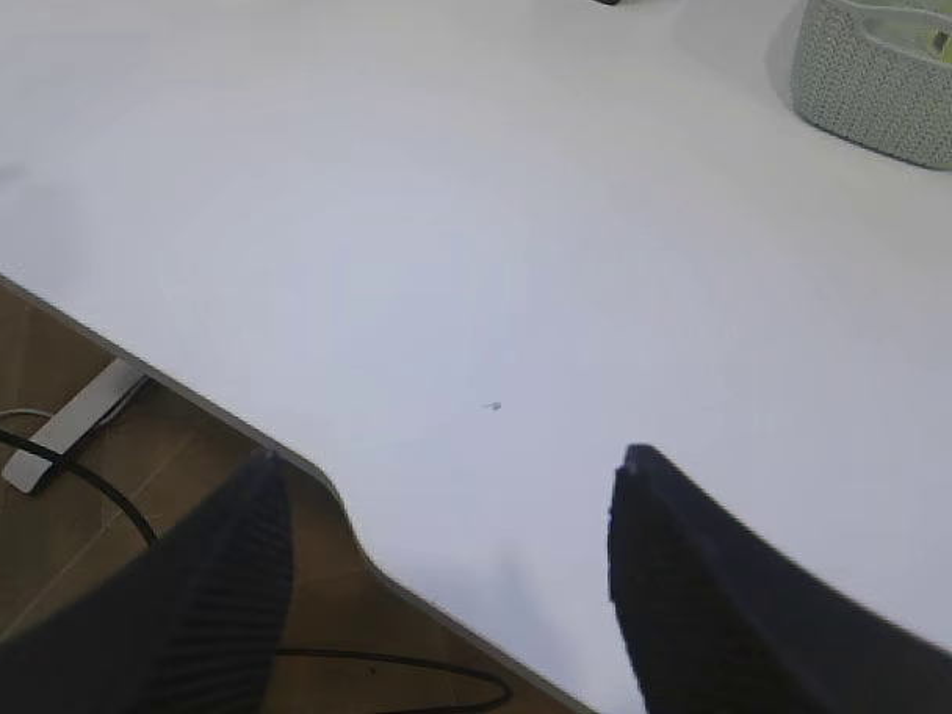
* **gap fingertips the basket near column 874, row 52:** 45.0 centimeters
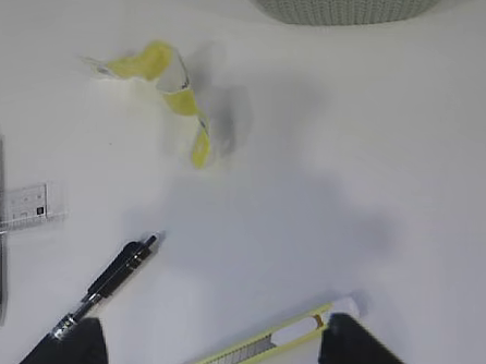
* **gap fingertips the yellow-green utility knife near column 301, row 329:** 19.9 centimeters
